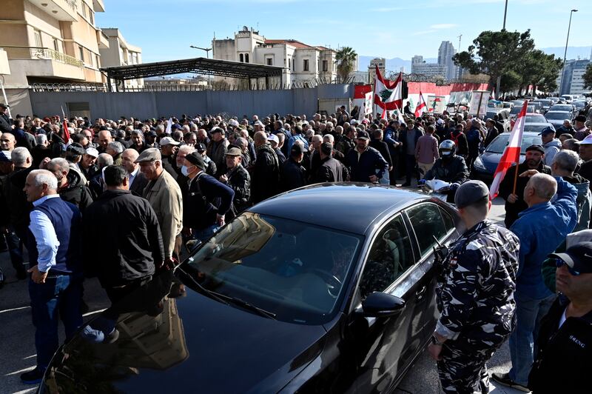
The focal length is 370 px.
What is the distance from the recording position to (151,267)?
3.75 meters

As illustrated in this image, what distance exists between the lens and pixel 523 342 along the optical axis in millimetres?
3207

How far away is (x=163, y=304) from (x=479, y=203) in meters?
2.36

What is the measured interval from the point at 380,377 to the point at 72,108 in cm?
2722

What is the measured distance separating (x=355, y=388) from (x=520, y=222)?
196 cm

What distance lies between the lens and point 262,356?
2.13 m

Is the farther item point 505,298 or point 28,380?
point 28,380

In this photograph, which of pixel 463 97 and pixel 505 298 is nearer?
pixel 505 298

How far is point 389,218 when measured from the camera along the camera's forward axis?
3025 millimetres

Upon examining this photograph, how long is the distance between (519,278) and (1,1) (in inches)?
1262

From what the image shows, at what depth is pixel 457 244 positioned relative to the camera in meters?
2.49

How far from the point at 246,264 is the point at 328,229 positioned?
71 cm

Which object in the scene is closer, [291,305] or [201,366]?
[201,366]

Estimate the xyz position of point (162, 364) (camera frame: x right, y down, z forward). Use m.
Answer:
(-0.77, 0.97, 2.13)

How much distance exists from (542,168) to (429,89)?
29.4 metres

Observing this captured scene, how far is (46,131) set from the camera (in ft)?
41.1

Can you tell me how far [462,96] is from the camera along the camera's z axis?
28891 millimetres

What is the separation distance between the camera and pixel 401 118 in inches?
533

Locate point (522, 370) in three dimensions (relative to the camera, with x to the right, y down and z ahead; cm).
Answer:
(200, 153, 325)

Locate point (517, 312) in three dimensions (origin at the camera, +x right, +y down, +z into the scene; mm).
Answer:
(1965, 1027, 3270)

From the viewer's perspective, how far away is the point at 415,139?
10.6 m

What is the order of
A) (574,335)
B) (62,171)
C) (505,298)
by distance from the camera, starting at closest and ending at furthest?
(574,335) → (505,298) → (62,171)

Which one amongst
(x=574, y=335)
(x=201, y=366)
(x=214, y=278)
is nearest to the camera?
(x=574, y=335)
